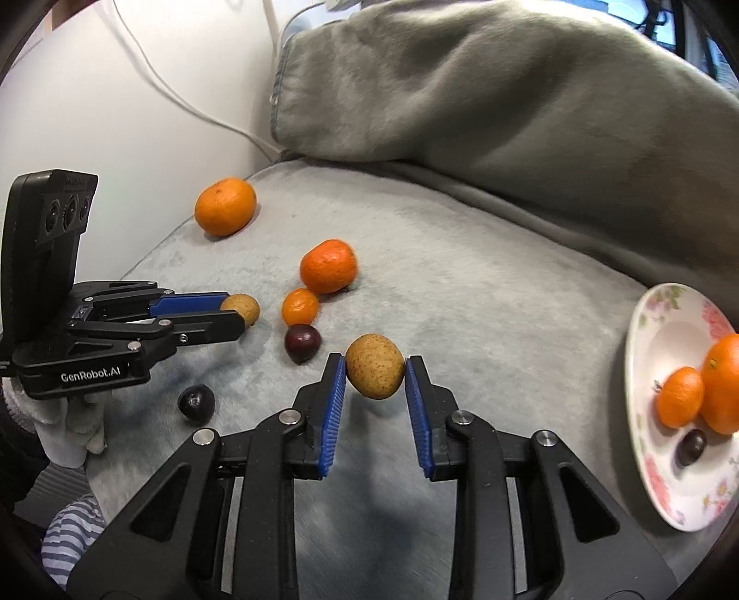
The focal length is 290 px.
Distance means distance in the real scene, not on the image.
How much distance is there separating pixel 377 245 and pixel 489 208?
0.113 m

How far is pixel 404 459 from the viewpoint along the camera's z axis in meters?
0.123

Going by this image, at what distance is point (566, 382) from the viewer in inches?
5.15

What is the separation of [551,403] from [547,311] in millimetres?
64

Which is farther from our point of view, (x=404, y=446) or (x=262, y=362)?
(x=262, y=362)

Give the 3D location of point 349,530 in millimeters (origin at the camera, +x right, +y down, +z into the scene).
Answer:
(-11, 114, 100)

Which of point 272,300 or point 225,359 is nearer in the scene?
point 225,359

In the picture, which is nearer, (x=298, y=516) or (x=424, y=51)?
(x=298, y=516)

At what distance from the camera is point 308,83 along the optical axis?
272 millimetres

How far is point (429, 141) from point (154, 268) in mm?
331

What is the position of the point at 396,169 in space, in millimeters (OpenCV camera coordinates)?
(28, -135, 292)

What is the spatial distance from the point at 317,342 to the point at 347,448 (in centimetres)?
6.5

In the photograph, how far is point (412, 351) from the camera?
6.42 inches

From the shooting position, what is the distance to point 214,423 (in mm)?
143

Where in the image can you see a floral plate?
[665, 332]

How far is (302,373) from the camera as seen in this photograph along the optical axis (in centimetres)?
16.4

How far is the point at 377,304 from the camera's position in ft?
0.622

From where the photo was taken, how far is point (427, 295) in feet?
0.619
